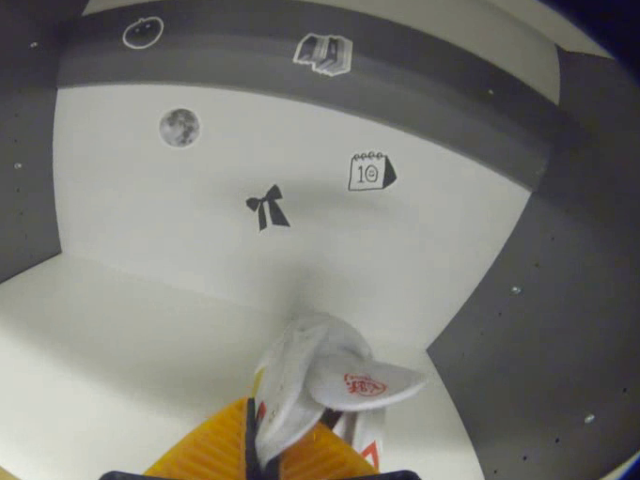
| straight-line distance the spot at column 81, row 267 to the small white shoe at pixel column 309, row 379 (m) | 0.307 |
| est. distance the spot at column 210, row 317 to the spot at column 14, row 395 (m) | 0.201 |
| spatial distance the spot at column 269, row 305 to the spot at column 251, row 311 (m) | 0.020 |
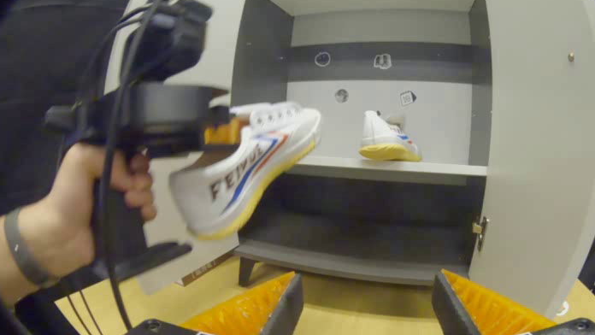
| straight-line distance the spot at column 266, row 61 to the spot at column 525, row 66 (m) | 0.549 |
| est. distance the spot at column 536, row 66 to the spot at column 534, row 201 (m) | 0.147 |
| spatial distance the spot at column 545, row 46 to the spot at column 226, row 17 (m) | 0.515 |
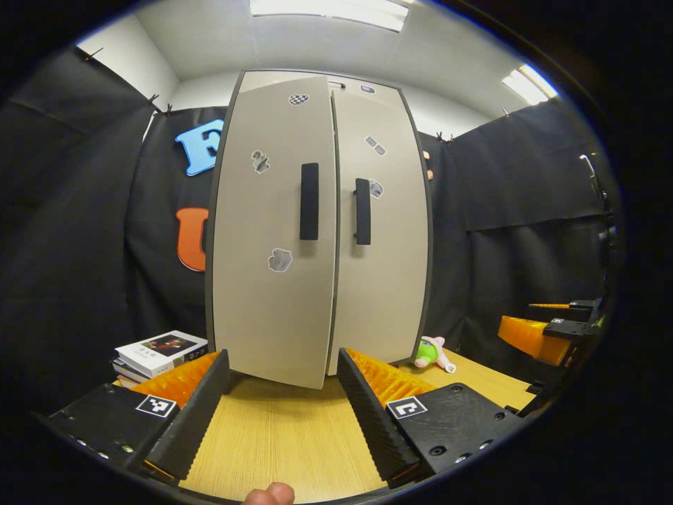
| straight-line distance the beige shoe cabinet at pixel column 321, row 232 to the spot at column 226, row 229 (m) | 0.177 |
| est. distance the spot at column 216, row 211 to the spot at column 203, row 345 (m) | 0.476 |
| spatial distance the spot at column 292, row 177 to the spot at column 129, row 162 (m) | 0.875 |
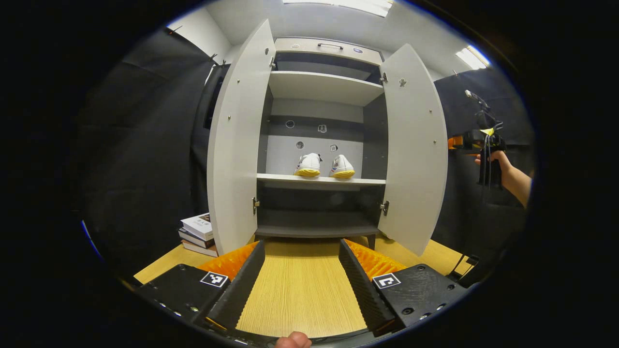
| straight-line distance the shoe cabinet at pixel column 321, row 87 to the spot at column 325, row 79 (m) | 0.062 |
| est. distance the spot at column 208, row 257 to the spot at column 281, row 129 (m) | 0.703 |
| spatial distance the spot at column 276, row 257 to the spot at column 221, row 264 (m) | 0.444 |
